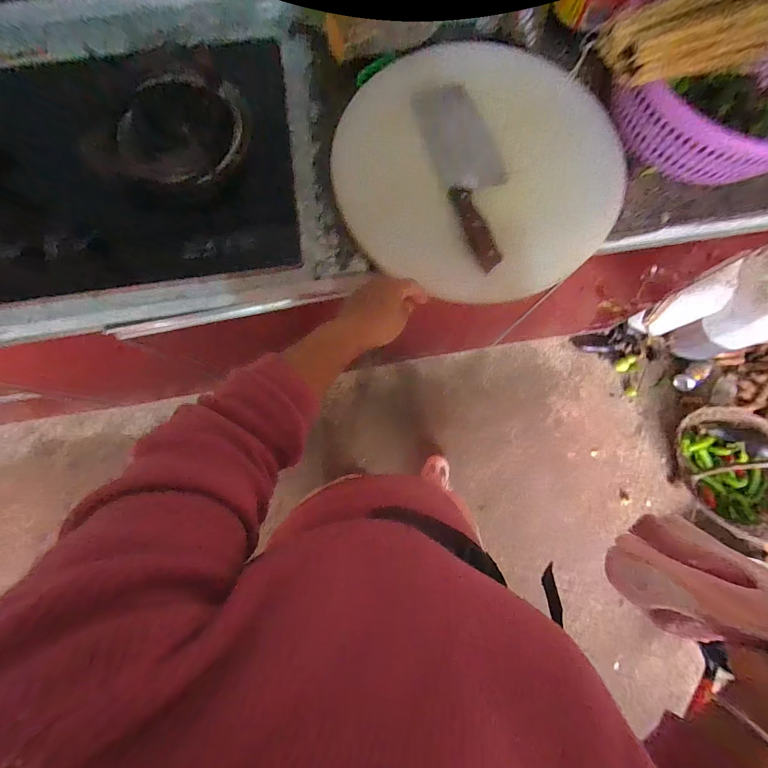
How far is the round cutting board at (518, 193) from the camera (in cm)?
46.6
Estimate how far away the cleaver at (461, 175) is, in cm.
47.2
